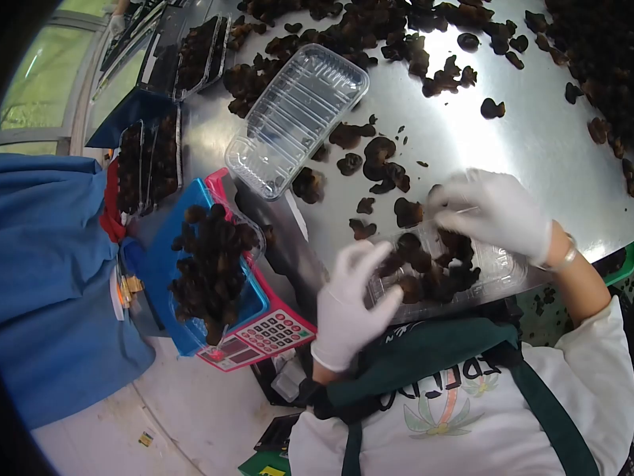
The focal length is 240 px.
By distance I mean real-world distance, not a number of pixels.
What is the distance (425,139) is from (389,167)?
7.0 cm

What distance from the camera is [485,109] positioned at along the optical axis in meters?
0.259

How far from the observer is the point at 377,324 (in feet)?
0.861

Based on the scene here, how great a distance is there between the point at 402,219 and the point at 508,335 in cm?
21.0

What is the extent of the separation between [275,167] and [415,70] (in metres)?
0.268

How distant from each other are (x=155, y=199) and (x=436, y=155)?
61.2cm

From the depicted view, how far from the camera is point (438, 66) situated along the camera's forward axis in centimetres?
27.3

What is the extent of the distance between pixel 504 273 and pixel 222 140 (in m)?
0.551

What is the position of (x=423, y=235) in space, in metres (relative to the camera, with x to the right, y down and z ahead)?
(0.151, -0.004, 0.322)

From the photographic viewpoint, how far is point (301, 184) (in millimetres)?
374

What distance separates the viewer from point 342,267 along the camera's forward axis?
28.4 cm

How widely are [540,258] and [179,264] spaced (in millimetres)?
454

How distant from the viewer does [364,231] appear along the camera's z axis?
349 millimetres

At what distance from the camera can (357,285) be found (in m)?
0.266

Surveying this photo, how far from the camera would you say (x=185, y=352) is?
411mm

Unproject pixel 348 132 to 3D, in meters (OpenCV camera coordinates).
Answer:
(0.044, -0.159, 0.341)

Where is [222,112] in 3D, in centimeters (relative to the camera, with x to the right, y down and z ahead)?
(-20.2, -25.6, 43.0)

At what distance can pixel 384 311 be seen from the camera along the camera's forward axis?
0.265m
